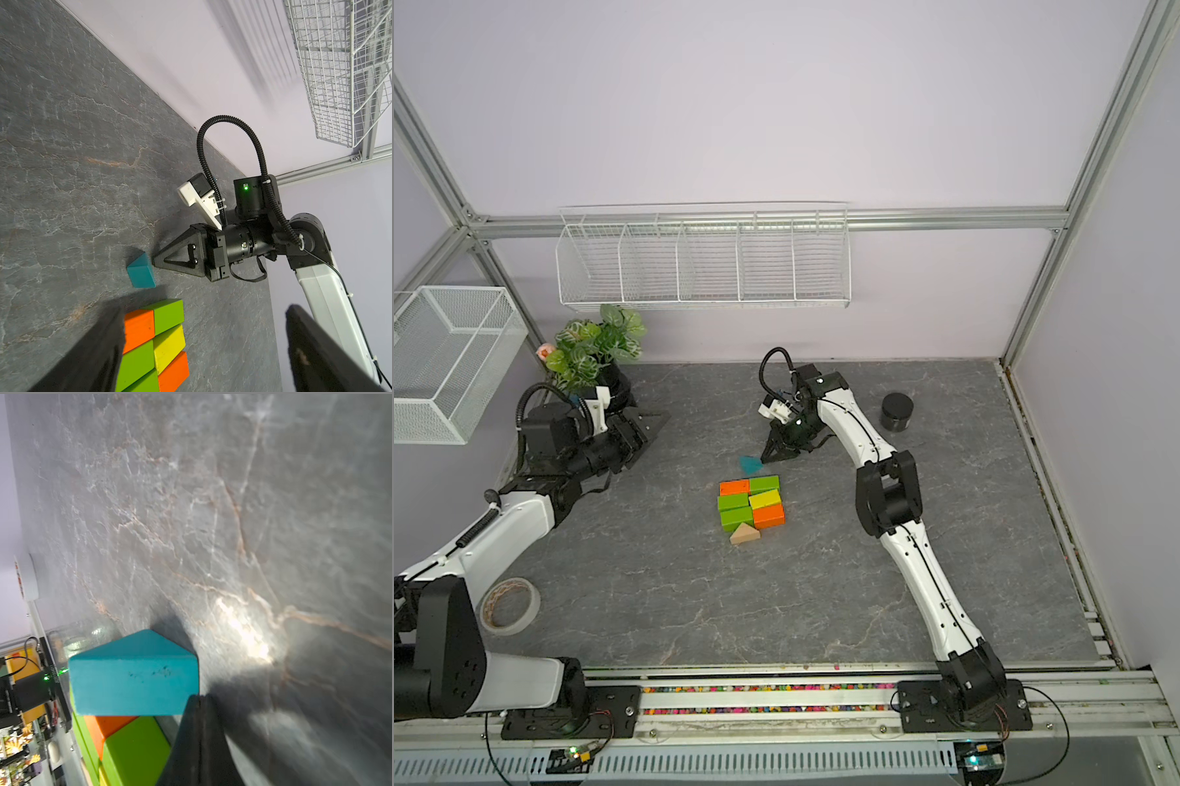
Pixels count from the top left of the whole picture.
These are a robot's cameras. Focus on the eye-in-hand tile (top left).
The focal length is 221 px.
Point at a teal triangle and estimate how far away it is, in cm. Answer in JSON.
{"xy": [141, 271], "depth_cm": 29.2}
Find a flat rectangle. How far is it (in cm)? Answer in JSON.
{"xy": [155, 342], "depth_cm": 27.4}
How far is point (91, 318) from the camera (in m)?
0.243
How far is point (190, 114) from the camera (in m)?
0.531
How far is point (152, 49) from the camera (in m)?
0.391
